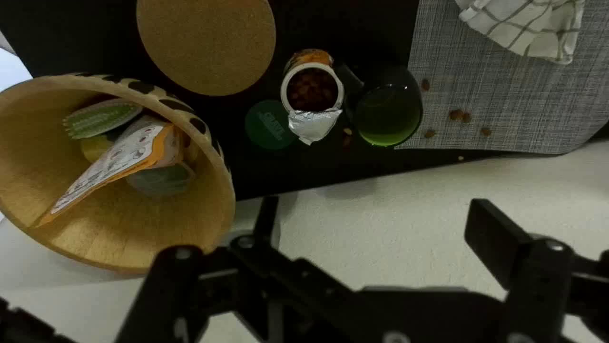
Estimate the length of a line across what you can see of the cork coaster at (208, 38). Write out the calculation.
Real size ~ 17.8 cm
Opposite edges: (145, 47), (274, 47)
Size in pixels = 274 - 145 = 129 px
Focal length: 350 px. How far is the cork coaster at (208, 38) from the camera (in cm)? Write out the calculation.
Distance = focal length * real size / size in pixels = 350 * 17.8 / 129 = 48.3 cm
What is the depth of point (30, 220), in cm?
46.6
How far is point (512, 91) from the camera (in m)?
0.54
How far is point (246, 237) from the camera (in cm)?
11.7
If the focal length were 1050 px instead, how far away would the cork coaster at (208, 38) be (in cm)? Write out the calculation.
Distance = focal length * real size / size in pixels = 1050 * 17.8 / 129 = 144.9 cm
